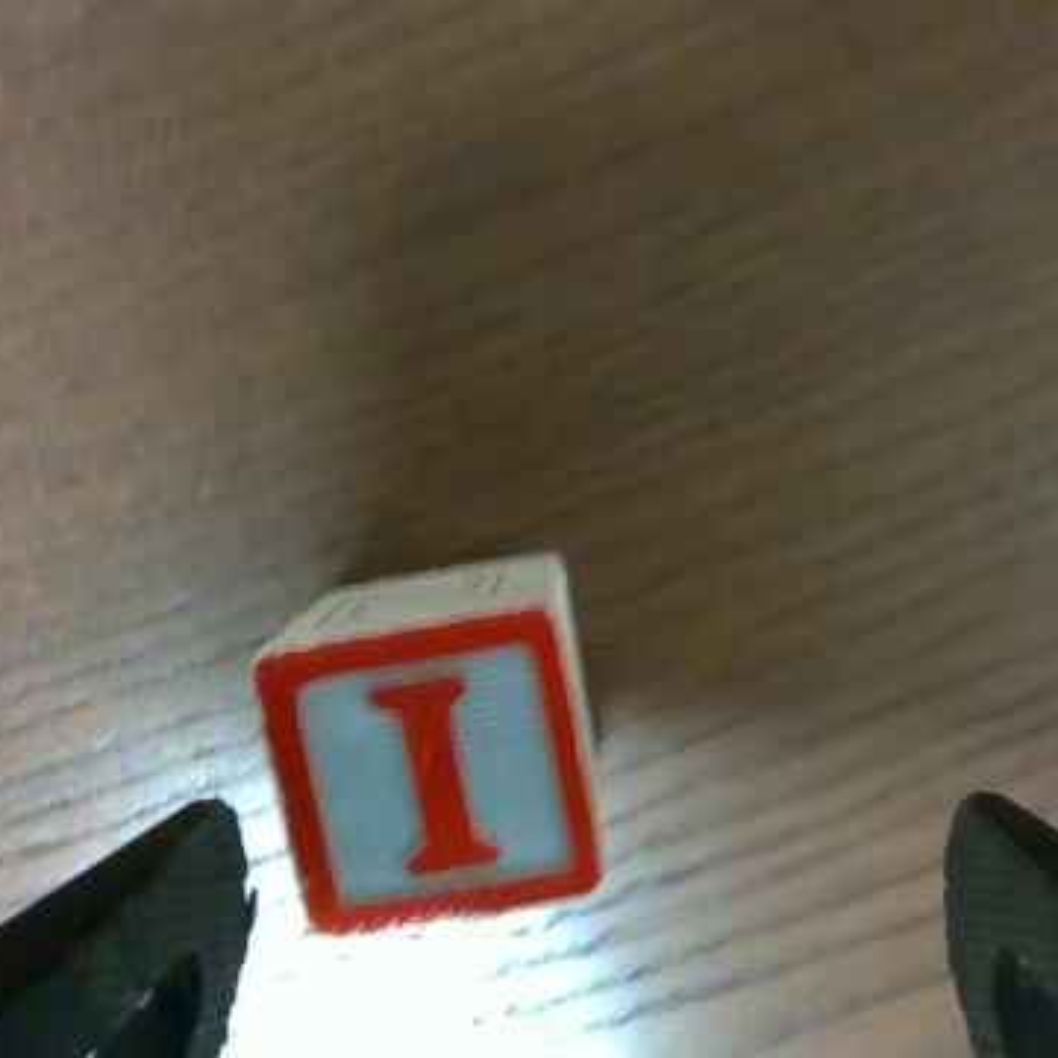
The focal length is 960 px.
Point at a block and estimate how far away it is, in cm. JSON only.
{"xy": [418, 677], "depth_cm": 8.9}
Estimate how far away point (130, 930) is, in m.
0.072
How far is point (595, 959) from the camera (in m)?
0.124
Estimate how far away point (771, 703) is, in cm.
12.1
